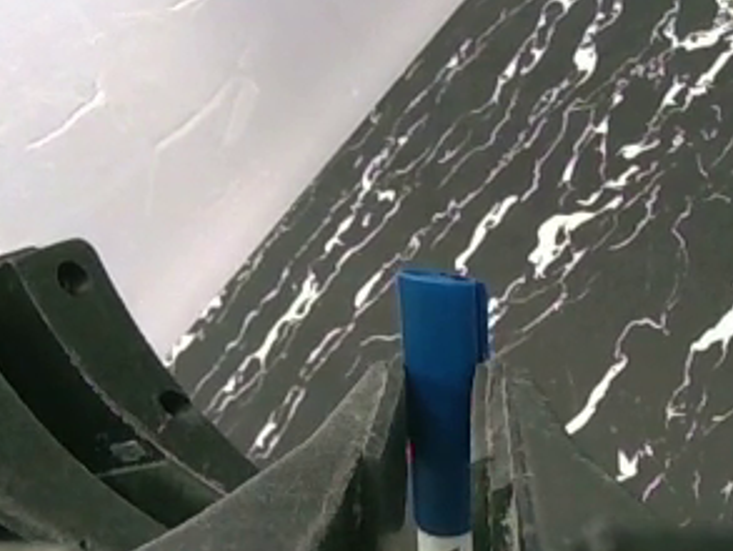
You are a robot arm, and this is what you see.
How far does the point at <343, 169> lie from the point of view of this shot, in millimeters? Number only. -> 692
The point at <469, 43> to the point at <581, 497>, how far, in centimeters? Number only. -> 62.2
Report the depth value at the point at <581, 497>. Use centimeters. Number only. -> 8.9
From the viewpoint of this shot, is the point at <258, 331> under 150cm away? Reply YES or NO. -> YES
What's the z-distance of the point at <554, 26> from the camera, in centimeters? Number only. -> 62.2
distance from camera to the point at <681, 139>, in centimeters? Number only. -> 47.5
